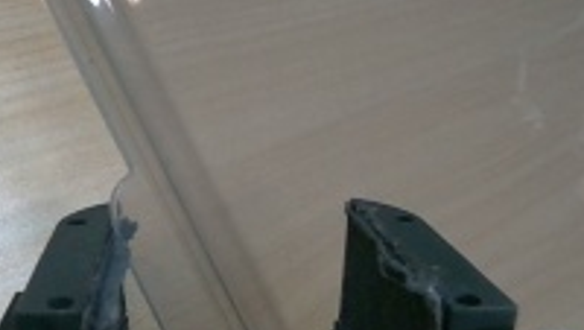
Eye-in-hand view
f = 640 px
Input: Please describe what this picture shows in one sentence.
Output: Two dark jaws with worn inner edges are positioned over a clear, transparent plastic object that rests on a light wood-grain surface.
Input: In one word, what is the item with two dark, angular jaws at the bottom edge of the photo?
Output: Gripper
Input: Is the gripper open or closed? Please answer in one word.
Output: Open
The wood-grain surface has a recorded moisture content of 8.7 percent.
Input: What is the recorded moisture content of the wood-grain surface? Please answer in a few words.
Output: 8.7 percent
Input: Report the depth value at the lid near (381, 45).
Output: 19.2 cm
